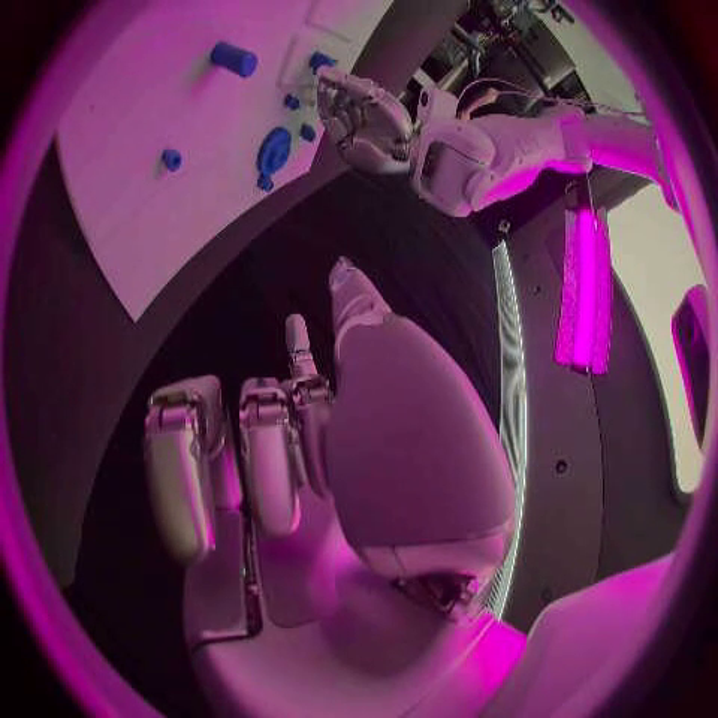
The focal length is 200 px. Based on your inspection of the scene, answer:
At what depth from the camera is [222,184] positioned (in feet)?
0.59

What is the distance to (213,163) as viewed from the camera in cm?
14.5

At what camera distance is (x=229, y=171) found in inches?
6.95

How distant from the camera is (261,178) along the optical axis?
0.24m

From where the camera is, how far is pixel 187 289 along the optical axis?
24.4cm

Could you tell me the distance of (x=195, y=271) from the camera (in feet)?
0.79

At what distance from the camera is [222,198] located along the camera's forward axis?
0.642 ft
